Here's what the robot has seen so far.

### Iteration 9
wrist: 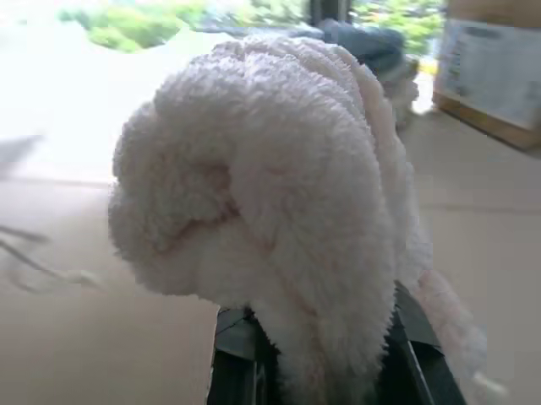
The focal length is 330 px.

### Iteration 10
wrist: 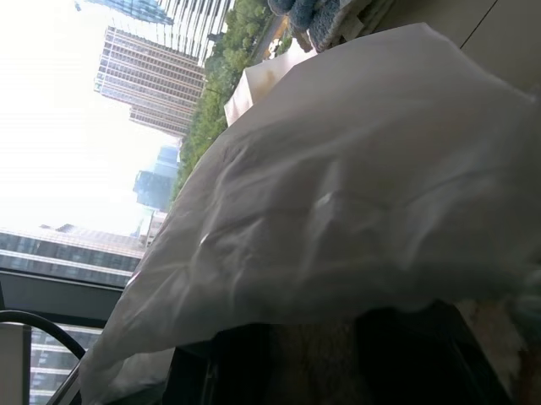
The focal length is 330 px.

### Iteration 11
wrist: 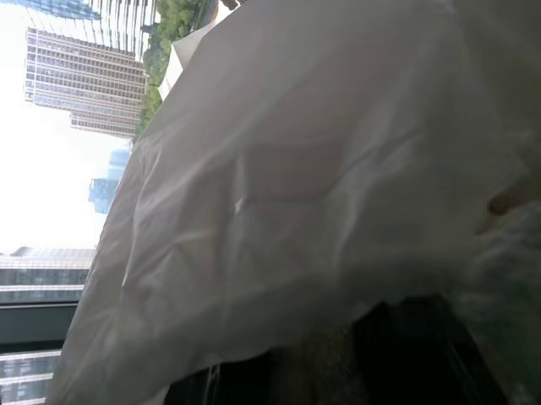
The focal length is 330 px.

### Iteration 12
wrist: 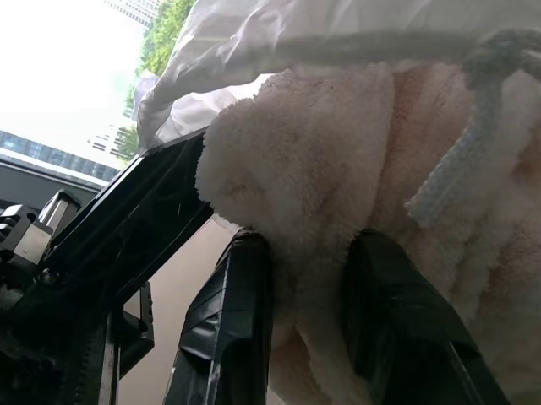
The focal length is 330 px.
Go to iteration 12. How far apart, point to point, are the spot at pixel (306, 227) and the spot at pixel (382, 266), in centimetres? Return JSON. {"result_cm": 1.8}
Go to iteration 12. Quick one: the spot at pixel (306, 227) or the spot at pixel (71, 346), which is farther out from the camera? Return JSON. {"result": "spot at pixel (71, 346)"}
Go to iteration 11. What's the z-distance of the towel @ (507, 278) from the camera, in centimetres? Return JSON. {"result_cm": 6.0}
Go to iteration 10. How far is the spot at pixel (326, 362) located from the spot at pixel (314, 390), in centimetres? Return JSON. {"result_cm": 0.6}
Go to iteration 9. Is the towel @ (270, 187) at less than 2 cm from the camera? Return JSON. {"result": false}
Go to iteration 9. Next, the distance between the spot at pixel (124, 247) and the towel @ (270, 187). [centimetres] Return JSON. {"result_cm": 3.4}
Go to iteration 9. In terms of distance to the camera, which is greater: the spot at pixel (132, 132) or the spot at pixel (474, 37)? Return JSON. {"result": "spot at pixel (474, 37)"}
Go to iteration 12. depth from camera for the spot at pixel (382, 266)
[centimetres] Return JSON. {"result_cm": 6.7}
